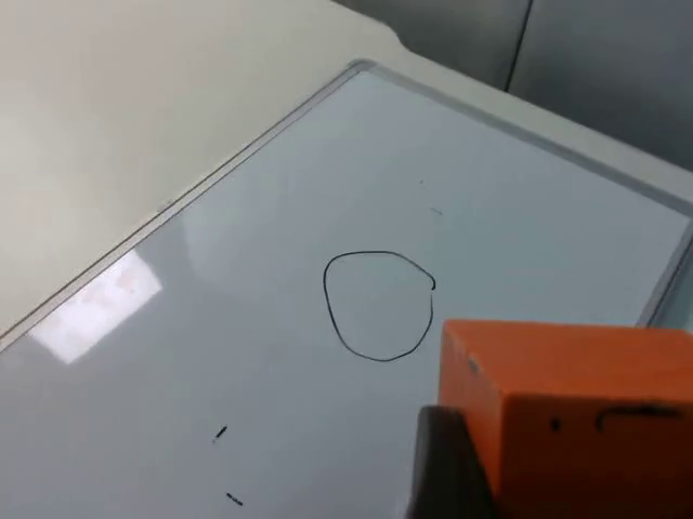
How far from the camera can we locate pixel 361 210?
0.587 metres

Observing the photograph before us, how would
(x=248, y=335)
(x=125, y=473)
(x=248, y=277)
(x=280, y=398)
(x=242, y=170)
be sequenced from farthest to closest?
(x=242, y=170) > (x=248, y=277) > (x=248, y=335) > (x=280, y=398) > (x=125, y=473)

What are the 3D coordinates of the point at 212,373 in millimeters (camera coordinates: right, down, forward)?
(-96, 69, 477)

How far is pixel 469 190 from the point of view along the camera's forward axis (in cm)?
61.1

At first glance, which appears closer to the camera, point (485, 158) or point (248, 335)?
point (248, 335)

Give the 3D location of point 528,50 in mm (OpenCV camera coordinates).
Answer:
(205, -256, 744)

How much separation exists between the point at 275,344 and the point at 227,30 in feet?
1.448

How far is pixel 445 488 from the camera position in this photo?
0.282 feet

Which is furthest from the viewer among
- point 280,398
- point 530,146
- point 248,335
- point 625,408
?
point 530,146

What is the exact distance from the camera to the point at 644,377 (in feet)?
0.311

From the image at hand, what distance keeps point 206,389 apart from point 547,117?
0.456 m

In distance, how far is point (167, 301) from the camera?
51.7 centimetres

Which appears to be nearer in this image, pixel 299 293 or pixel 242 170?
pixel 299 293

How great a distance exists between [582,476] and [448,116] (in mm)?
631

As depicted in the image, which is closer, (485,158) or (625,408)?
(625,408)

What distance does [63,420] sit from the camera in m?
0.451

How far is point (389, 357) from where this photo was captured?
49.2 centimetres

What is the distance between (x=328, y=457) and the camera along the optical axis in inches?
17.39

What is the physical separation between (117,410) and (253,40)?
0.476 m

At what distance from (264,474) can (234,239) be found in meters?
0.209

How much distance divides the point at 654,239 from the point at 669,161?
7.24 inches

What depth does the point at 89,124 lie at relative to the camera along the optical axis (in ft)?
2.132

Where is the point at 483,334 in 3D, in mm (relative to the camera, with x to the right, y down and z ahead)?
(27, 11, 129)
